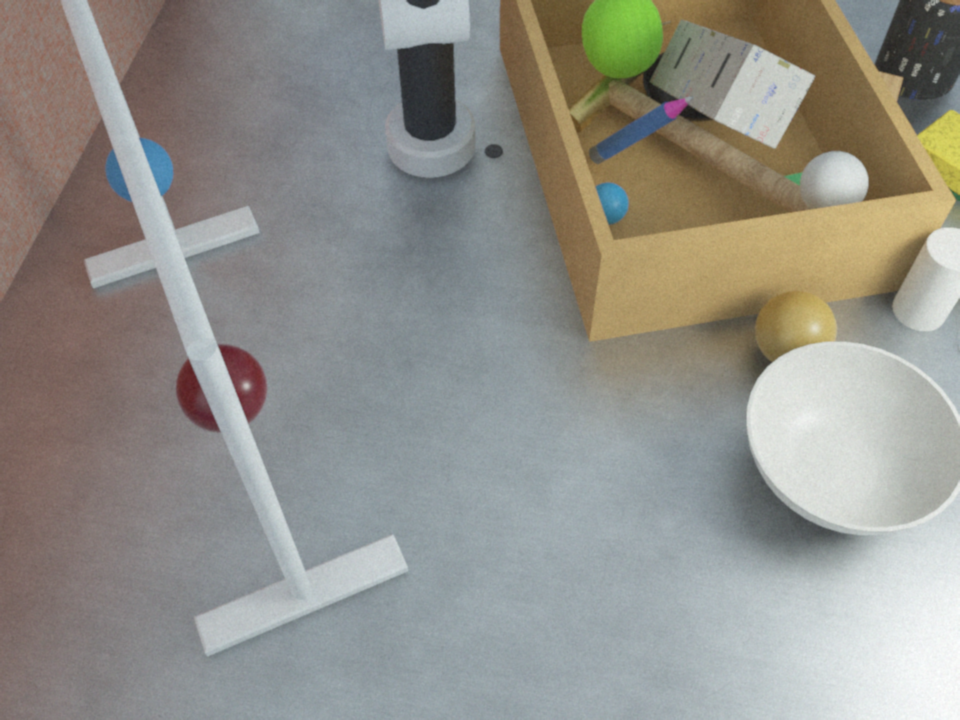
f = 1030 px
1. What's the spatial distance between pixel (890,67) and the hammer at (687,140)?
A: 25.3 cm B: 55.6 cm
A
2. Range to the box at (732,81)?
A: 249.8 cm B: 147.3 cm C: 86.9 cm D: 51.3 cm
C
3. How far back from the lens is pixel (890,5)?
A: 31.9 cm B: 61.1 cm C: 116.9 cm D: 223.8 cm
C
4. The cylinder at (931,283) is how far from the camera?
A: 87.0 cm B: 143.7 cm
A
